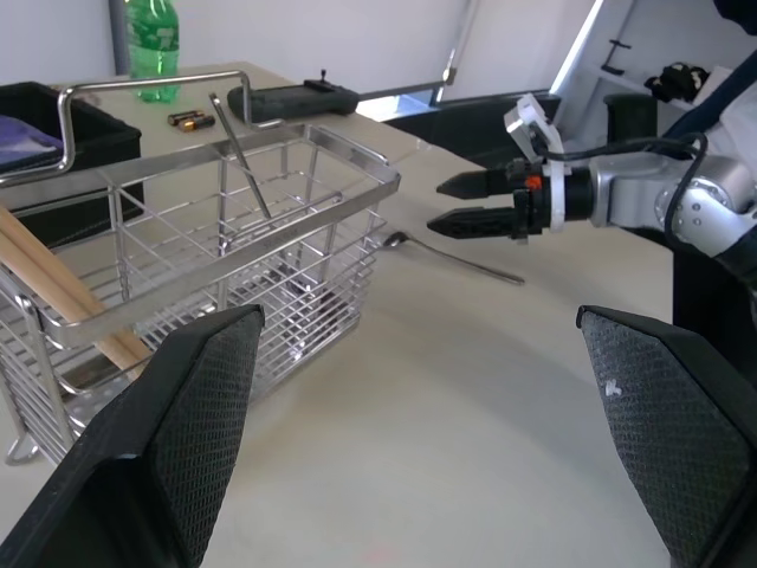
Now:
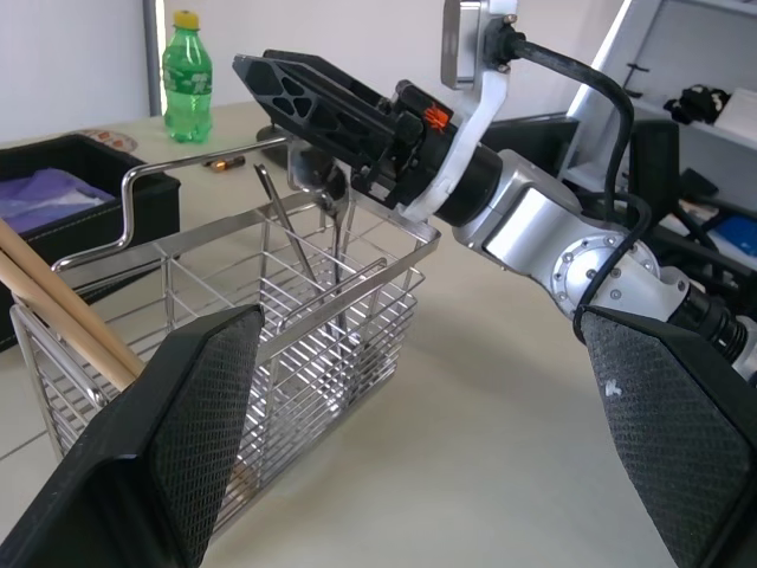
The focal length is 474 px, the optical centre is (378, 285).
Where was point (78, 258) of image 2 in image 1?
[14, 178]
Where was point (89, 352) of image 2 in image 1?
[32, 279]
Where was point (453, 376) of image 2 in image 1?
[418, 328]
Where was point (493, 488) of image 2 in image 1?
[452, 430]
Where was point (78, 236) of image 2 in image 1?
hidden
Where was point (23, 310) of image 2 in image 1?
out of view
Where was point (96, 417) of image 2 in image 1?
on the gripper
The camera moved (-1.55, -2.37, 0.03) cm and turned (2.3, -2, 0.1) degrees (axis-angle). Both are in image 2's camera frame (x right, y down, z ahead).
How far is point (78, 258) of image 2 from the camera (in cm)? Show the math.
Match in image 1: (14, 178)
Lens distortion: small
Corrected for the turn = (14, 178) rotated by (-2.3, 2, -0.1) degrees = (42, 201)
Parallax in y = 201 - 258 = -57 px
Pixels from centre = 201 - 285 = -84 px
Depth = (focal length * move down - pixels from centre * move ahead) / parallax = (474 * (-2.37) - (-84) * 0.03) / (-57) = (-1123.38 - (-2.52)) / (-57) = -1120.86 / (-57) = 19.7 cm
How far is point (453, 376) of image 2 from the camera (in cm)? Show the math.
Match in image 1: (418, 328)
Lens distortion: small
Corrected for the turn = (418, 328) rotated by (-2.3, 2, -0.1) degrees = (435, 347)
Parallax in y = 347 - 376 = -29 px
Pixels from centre = 347 - 285 = 62 px
Depth = (focal length * move down - pixels from centre * move ahead) / parallax = (474 * (-2.37) - 62 * 0.03) / (-29) = (-1123.38 - 1.86) / (-29) = -1125.24 / (-29) = 38.8 cm
